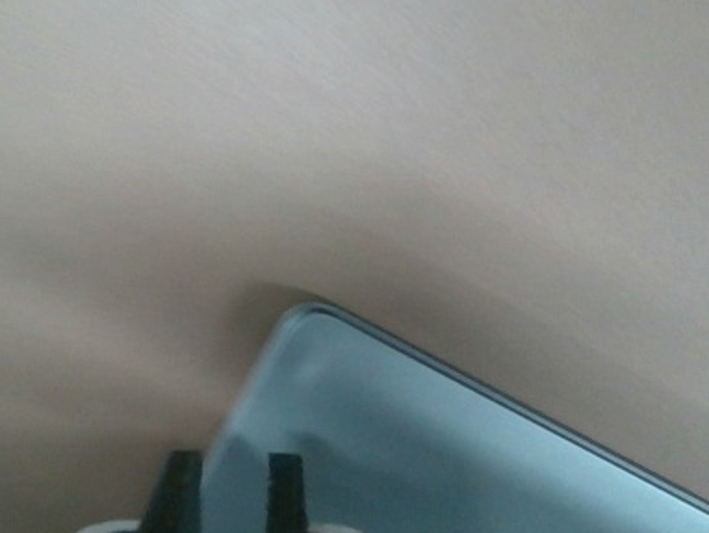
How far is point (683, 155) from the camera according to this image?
19.3 centimetres

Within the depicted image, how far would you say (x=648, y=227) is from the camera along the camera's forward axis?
19.6 centimetres

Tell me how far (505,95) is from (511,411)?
0.082 metres

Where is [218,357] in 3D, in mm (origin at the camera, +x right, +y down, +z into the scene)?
(-37, 25, 194)

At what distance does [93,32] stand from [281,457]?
0.375 feet

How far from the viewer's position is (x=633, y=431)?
0.679 feet

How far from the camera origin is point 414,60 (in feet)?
0.599

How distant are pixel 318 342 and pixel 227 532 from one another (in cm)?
5.9

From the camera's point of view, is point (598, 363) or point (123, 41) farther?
point (598, 363)

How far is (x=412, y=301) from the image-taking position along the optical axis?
0.195 m

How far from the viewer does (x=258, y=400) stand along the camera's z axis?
0.190 meters

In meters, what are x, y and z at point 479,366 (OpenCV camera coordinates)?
(0.033, 0.027, 0.200)

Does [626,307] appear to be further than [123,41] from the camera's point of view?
Yes

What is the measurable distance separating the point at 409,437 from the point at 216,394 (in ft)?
0.174

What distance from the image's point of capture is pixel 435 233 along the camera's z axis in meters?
0.192

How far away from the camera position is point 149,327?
0.191 meters

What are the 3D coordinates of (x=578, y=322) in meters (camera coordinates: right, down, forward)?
(0.059, 0.014, 0.200)

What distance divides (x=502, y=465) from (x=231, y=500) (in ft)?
0.240

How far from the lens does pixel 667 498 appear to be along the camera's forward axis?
205 mm

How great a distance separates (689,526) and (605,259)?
76 millimetres
